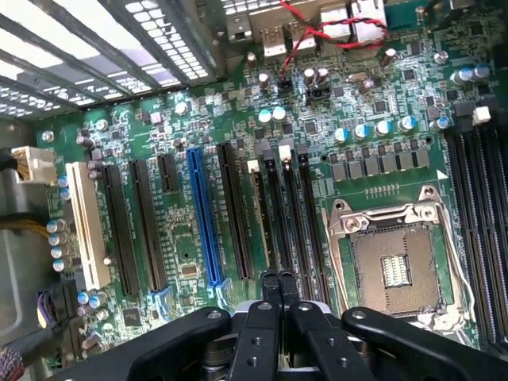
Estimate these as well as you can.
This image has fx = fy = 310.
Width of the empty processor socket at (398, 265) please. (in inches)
1.9in.
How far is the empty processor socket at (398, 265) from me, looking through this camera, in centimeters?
19.8cm.
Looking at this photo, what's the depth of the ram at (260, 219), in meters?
0.205m.
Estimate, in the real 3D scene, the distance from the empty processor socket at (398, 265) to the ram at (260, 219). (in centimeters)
9.3cm.
